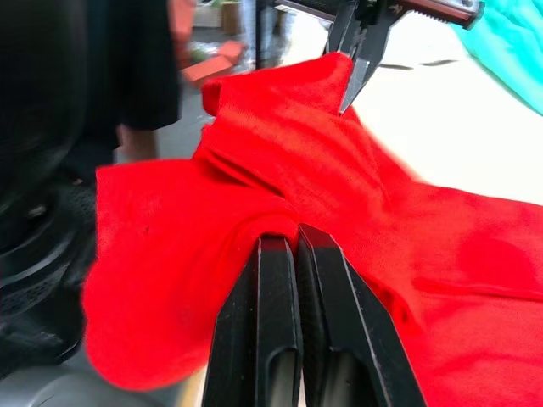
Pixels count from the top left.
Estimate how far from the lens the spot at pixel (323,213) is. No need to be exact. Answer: 12 centimeters.
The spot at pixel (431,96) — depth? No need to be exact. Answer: 35 centimeters.
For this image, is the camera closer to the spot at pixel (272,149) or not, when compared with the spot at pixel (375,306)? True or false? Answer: False.
